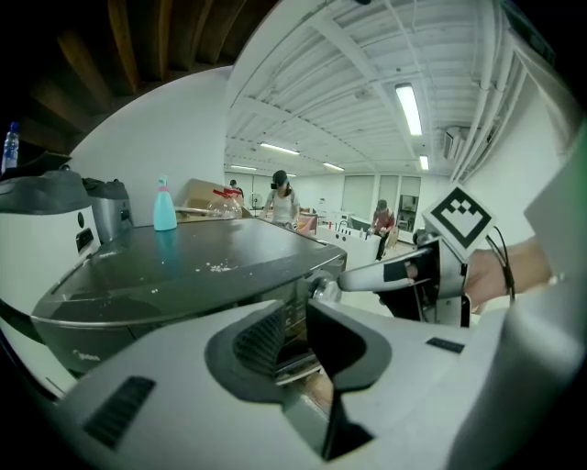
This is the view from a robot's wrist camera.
Prompt: The point at (280, 271) and the teal bottle at (165, 207): which is further from the camera? Reply in plain English.
Response: The teal bottle at (165, 207), it's more distant.

Prompt: The point at (212, 114) and the point at (186, 210): which is further from the camera? Reply in plain English.
Response: The point at (212, 114), it's more distant.

Prompt: The point at (197, 124) and the point at (417, 260): which is further from the camera? Reply in plain English.
Response: The point at (197, 124), it's more distant.

Prompt: The point at (235, 298) and the point at (211, 169): which is further from the camera? Reply in plain English.
Response: The point at (211, 169), it's more distant.

